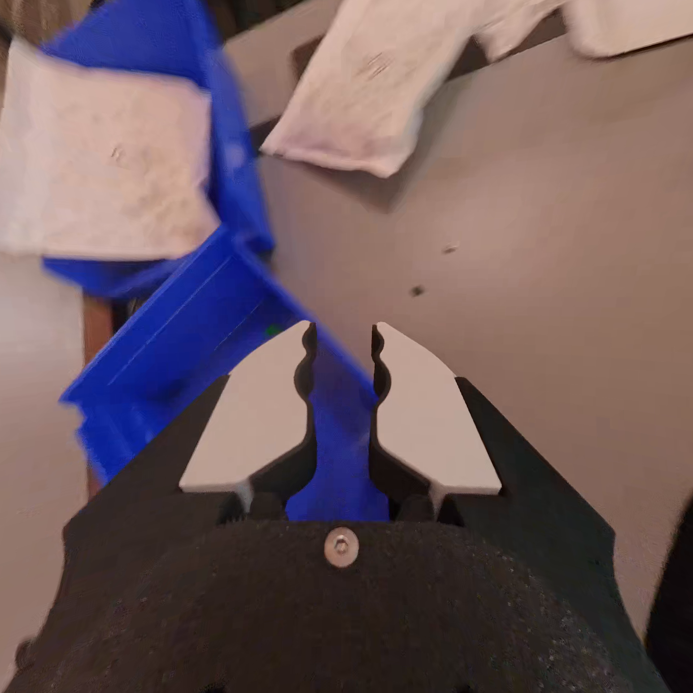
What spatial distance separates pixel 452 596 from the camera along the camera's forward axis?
0.04 m

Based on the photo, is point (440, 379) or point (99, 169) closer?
point (440, 379)

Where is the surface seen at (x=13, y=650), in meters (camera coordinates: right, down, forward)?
(-0.316, 0.288, 0.276)

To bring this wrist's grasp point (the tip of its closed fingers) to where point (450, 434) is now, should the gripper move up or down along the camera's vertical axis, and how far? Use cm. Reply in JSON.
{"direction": "down", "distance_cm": 3.2}

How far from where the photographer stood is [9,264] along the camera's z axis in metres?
0.36

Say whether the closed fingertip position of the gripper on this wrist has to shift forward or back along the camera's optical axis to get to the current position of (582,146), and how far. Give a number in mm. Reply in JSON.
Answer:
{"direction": "forward", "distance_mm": 132}

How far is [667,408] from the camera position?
0.767 ft

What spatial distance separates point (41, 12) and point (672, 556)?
11.280ft

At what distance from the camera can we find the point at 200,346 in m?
0.32

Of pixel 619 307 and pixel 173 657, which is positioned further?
pixel 619 307

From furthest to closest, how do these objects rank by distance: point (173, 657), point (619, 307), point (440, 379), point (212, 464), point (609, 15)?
point (609, 15)
point (619, 307)
point (440, 379)
point (212, 464)
point (173, 657)

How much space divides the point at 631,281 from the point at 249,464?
0.34 m

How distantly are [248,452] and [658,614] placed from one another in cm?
33.6

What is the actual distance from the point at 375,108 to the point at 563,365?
295mm

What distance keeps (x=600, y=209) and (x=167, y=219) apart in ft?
1.43

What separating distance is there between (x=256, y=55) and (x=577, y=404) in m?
0.56

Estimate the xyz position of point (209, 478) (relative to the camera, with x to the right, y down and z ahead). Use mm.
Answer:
(-30, 29, 63)

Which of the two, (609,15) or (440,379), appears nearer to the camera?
(440,379)

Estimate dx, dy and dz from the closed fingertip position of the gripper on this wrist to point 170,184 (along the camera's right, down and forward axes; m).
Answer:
(-0.196, -0.172, 0.181)

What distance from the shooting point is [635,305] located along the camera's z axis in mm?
248

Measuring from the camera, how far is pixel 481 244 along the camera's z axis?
0.29 metres

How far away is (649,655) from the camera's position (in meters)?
0.21

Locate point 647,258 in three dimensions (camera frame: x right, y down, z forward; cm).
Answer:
(26.0, -7.6, 25.1)

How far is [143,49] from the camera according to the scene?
1.141ft

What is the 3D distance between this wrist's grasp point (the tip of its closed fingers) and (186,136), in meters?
0.35

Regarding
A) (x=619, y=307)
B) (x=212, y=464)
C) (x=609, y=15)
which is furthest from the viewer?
(x=609, y=15)

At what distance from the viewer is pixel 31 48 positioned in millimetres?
1755
